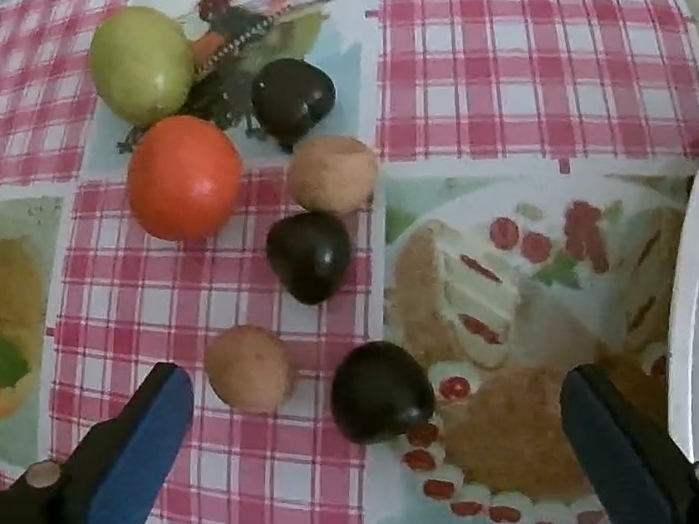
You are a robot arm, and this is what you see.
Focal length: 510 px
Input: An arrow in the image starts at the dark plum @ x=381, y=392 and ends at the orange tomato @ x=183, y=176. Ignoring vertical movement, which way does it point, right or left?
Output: left
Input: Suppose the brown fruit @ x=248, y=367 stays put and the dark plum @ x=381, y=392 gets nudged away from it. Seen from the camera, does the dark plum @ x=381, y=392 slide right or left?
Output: right
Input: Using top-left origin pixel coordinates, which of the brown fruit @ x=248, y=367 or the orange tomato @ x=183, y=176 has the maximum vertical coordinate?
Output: the brown fruit
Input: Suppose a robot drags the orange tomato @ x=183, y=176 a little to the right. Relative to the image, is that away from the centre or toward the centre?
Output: toward the centre
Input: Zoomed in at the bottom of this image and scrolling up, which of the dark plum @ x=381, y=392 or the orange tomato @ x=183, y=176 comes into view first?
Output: the dark plum
